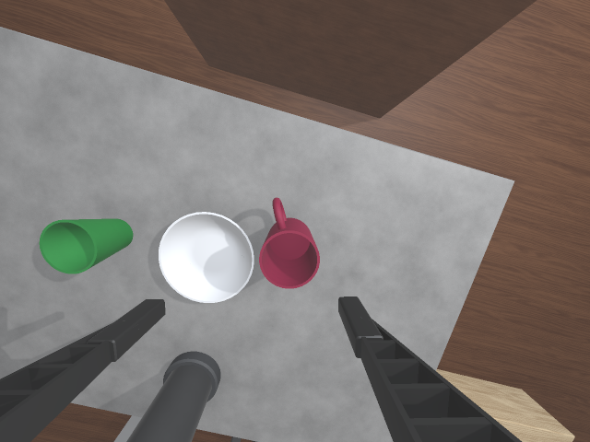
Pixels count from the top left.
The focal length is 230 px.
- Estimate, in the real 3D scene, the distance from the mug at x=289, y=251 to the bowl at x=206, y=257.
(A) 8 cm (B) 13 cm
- (B)
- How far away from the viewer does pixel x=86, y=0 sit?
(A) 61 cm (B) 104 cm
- (B)
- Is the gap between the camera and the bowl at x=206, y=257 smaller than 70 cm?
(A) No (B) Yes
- (B)
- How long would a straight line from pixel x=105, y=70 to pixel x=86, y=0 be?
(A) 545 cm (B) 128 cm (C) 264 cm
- (B)
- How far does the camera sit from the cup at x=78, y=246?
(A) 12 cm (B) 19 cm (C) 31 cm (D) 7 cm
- (C)
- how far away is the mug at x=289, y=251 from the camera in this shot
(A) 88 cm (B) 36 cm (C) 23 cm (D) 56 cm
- (B)
